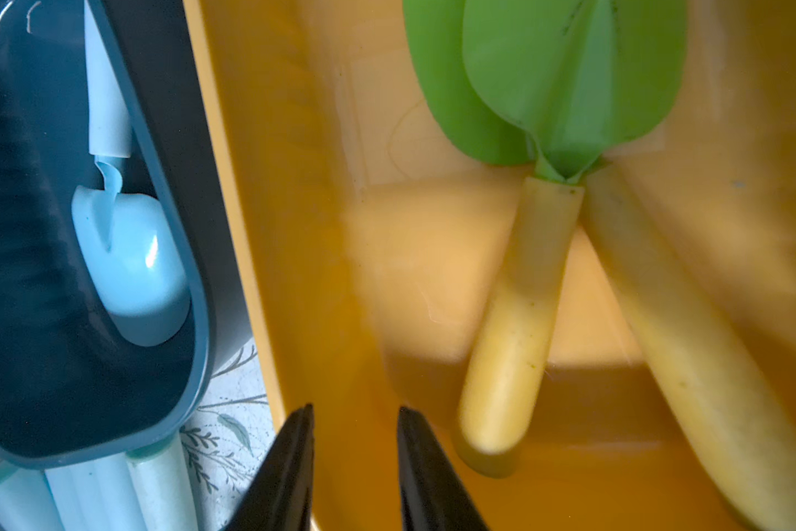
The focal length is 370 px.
sideways move needed to align with the wooden handle located at <744, 438> in millimetres? Number only. Count right as positive.
Answer: 101
How far from the camera would you say the wooden handle located at <744, 438> is in millimetres? Number only.
Answer: 98
As viewed from the wrist camera, by how much is the wooden handle located at <744, 438> above or below the gripper's line in millimetres? Number only. Positive means up.
Answer: -4
